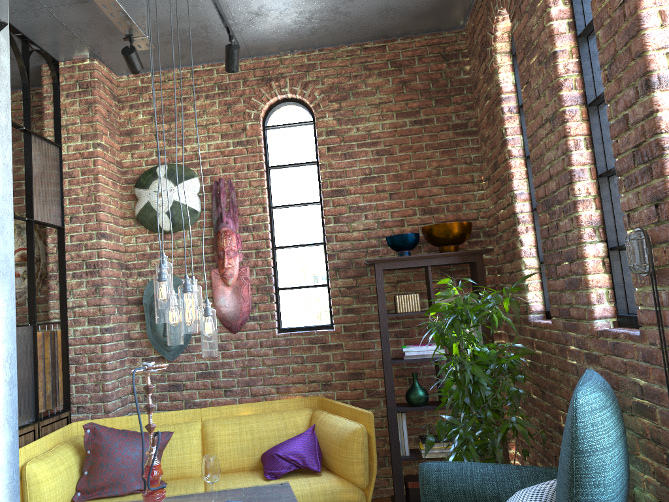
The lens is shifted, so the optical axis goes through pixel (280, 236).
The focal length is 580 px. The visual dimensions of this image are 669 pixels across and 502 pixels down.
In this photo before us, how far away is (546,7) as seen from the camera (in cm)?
256

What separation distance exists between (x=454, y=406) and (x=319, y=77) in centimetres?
256

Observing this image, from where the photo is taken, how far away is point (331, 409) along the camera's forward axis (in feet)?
12.6

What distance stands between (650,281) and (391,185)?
93.9 inches

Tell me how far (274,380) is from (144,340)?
1.02 meters

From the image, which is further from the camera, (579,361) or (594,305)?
(579,361)

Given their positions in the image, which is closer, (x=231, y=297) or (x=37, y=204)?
(x=37, y=204)

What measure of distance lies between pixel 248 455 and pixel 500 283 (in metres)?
2.01

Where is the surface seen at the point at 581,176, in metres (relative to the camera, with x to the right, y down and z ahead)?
(1.28, -0.25, 2.45)

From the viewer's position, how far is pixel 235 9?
3.70 meters

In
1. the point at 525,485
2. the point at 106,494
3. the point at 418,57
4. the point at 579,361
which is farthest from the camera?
the point at 418,57

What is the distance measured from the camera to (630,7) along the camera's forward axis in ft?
6.00

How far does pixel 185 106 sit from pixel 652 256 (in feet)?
11.2

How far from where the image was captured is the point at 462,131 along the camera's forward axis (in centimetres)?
413

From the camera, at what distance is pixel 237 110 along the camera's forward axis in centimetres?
438

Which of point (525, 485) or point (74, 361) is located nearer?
point (525, 485)

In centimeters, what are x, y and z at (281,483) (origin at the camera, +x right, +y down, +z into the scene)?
(1, 128, 298)

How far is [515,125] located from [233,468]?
2763mm

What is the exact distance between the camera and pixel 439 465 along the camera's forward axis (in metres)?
2.53

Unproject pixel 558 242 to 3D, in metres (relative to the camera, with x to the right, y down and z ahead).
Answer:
(1.30, 0.03, 2.68)

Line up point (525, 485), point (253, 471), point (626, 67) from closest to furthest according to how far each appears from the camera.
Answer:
point (626, 67) < point (525, 485) < point (253, 471)

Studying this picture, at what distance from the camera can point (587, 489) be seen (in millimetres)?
1672

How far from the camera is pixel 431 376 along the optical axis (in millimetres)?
3989
